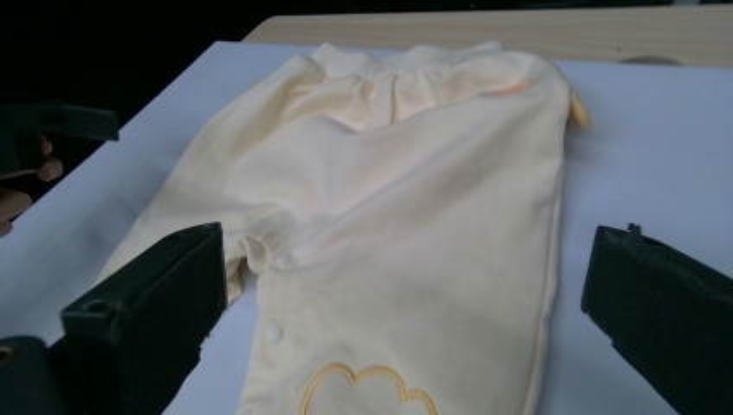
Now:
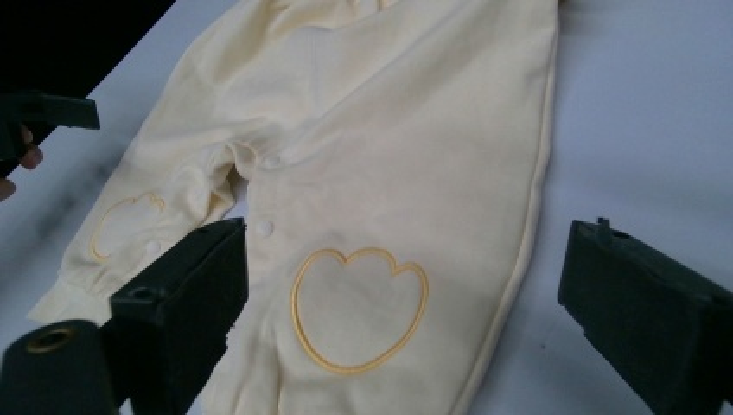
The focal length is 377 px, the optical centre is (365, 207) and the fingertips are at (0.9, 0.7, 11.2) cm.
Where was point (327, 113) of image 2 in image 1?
[340, 217]
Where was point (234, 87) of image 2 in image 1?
[247, 165]
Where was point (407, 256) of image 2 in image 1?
[416, 382]
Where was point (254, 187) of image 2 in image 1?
[266, 288]
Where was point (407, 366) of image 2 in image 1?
out of view
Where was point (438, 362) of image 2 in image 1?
out of view
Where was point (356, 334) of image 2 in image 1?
out of view
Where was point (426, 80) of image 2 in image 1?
[438, 198]
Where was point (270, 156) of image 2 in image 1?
[282, 253]
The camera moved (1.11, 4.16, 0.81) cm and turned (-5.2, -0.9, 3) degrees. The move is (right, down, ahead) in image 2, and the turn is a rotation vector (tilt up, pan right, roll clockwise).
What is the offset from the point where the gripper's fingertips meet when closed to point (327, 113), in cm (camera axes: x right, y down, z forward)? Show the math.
Same point in image 1: (340, 217)
Lens distortion: small
Without the rotation = (340, 217) rotated by (5.2, 0.9, -3) degrees = (346, 184)
Disparity in y = 184 - 113 = 71 px
Pixels from centre = 184 - 207 = -23 px
Depth = (focal length · move down - pixels from centre · move ahead) / disparity = (377 · 4.16 - (-23) · 0.81) / 71 = (1568.32 - (-18.63)) / 71 = 1586.95 / 71 = 22.4 cm
Right of the camera = (x - centre x) · depth / focal length = (327 - 365) · 22.4 / 377 = -2.3 cm
Down from the camera = (y - centre y) · depth / focal length = (113 - 207) · 22.4 / 377 = -5.6 cm
From the fingertips = (right, down, depth) - fingertips = (-2.3, -5.6, 22.4) - (0.9, 0.7, 11.2) = (-3.2, -6.3, 11.2) cm
Between the fingers? no
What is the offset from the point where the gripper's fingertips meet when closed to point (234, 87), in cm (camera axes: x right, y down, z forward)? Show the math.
Same point in image 1: (247, 165)
Lens distortion: small
Without the rotation = (247, 165) rotated by (5.2, 0.9, -3) degrees = (249, 136)
Disparity in y = 136 - 87 = 49 px
Pixels from centre = 136 - 207 = -71 px
Depth = (focal length · move down - pixels from centre · move ahead) / disparity = (377 · 4.16 - (-71) · 0.81) / 49 = (1568.32 - (-57.51)) / 49 = 1625.83 / 49 = 33.2 cm
Right of the camera ≈ -11.7 cm
Down from the camera ≈ -10.7 cm
From the fingertips = (right, down, depth) - fingertips = (-11.7, -10.7, 33.2) - (0.9, 0.7, 11.2) = (-12.6, -11.4, 22.0) cm
Between the fingers? no
